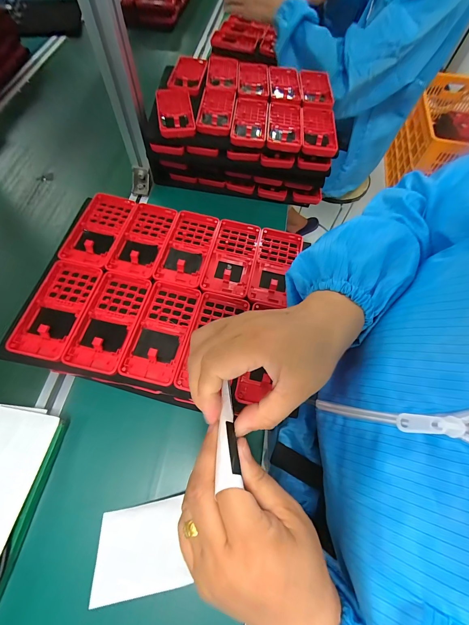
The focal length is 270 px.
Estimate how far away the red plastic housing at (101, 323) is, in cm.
31.7
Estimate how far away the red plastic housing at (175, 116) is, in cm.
48.7
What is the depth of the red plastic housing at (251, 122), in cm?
49.0
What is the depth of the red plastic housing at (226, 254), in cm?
36.6
